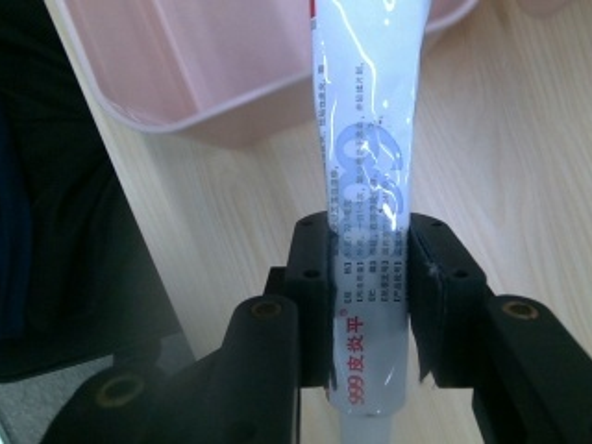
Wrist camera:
For the log: distance between the spot at pixel 80,361 and the tube located at 367,167? Measure in m. Just the number.
Answer: 0.440
need distance the spot at pixel 535,296 to the spot at pixel 341,54
Measure in m. Just the number.
Answer: 0.273
Give the depth of the spot at pixel 576,202 relative to the camera. Measure in m. Just the number.
Answer: 0.271
Please identify which of the spot at pixel 341,54 and the spot at pixel 0,184 is nearest the camera.
Answer: spot at pixel 341,54
